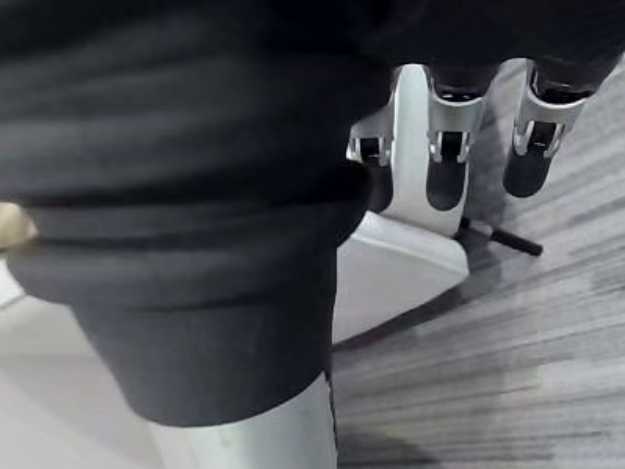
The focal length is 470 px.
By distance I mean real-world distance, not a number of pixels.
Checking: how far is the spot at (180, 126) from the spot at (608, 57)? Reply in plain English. That's roughly 7.7 centimeters.
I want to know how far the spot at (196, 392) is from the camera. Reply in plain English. That's 7.2 centimeters.
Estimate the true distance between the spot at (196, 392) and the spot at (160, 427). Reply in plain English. Estimated: 1.3 centimeters.
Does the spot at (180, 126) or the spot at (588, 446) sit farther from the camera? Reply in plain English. The spot at (588, 446) is the farther one.
